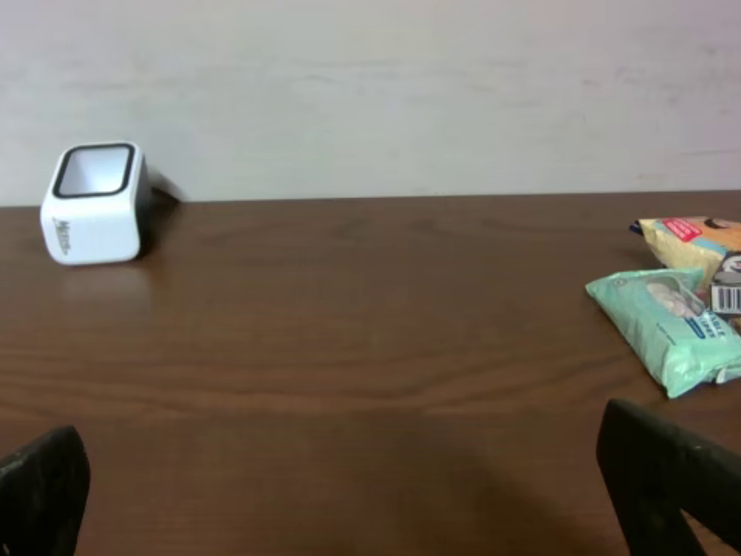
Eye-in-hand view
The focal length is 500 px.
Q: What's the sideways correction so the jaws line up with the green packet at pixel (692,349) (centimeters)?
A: 23.3 cm right
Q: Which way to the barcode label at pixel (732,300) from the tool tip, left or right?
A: Right
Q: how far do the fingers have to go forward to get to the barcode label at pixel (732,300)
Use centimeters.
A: 22.1 cm
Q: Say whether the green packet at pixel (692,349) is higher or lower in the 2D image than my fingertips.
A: Higher
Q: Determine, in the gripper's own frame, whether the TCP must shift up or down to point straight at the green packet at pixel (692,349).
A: Down
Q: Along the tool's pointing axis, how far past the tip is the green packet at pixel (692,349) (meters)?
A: 0.202 m
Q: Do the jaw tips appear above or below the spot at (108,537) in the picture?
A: Above
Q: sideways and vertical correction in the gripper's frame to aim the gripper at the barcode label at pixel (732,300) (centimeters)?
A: 26.5 cm right and 7.9 cm down
